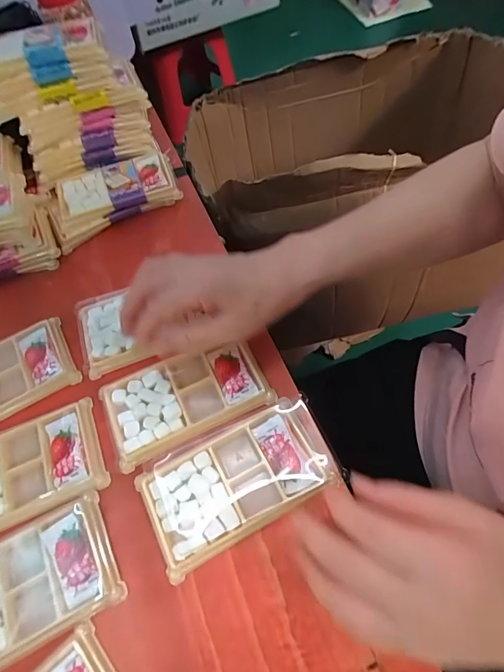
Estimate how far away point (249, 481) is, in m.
0.300
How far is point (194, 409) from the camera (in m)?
0.332
